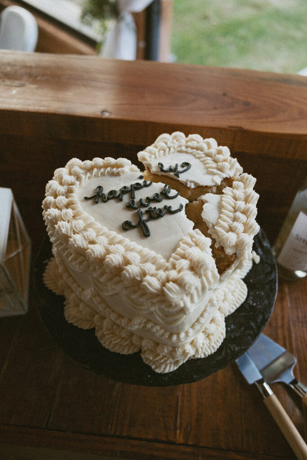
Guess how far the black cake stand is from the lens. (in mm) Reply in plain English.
From where the picture was taken, the black cake stand is about 555 mm away.
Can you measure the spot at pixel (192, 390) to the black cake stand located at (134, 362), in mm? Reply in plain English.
The direct distance between the spot at pixel (192, 390) and the black cake stand located at (134, 362) works out to 114 mm.
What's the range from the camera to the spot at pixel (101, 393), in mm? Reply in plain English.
The camera sees the spot at pixel (101, 393) at a depth of 617 mm.
